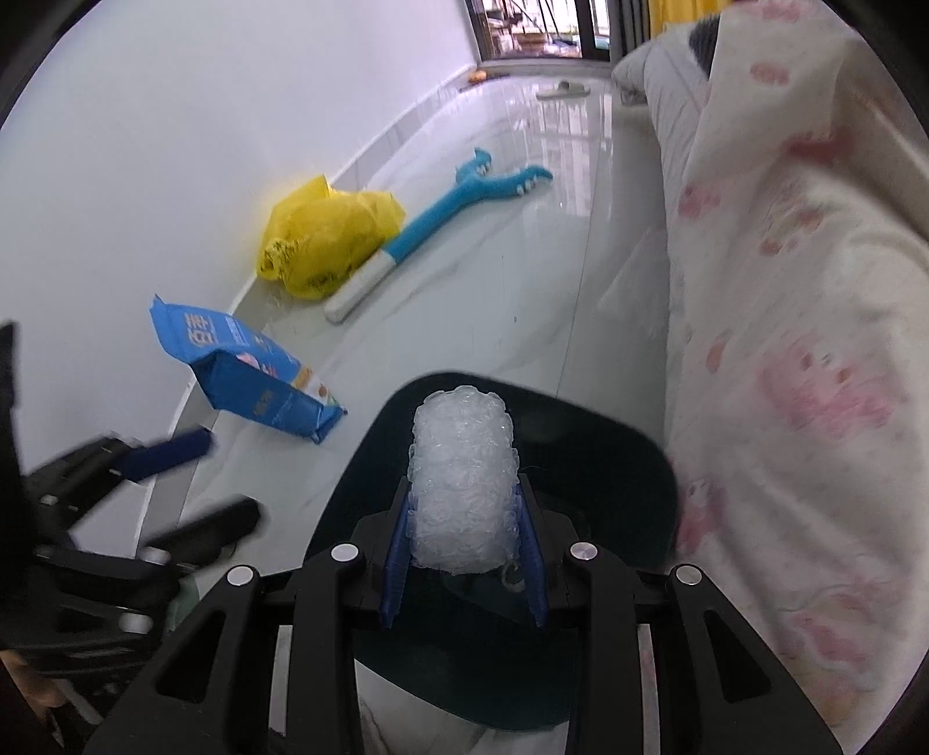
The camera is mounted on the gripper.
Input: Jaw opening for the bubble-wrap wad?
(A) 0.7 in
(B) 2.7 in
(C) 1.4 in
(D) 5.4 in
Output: C
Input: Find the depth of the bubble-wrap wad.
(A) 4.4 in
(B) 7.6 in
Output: A
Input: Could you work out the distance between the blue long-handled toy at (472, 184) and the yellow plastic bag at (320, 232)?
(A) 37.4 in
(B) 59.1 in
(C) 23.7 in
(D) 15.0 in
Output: D
